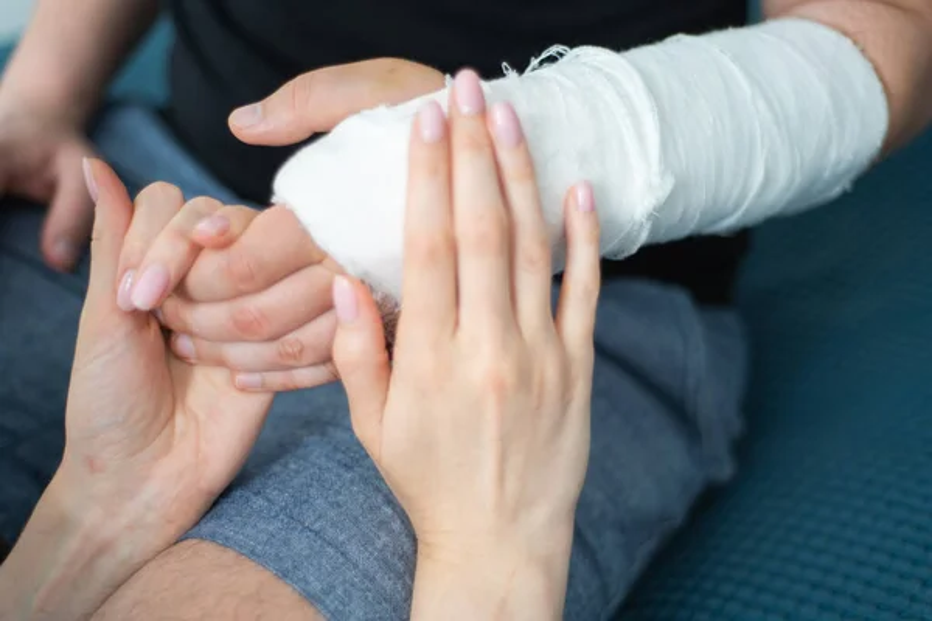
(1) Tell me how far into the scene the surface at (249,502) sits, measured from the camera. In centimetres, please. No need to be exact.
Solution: 51 centimetres.
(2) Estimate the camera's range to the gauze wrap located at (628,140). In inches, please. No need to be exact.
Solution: 19 inches.
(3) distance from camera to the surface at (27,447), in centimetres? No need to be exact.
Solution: 59 centimetres.
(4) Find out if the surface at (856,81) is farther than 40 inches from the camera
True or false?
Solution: False.
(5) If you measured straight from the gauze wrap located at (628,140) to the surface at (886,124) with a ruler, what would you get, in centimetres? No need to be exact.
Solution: 13 centimetres.
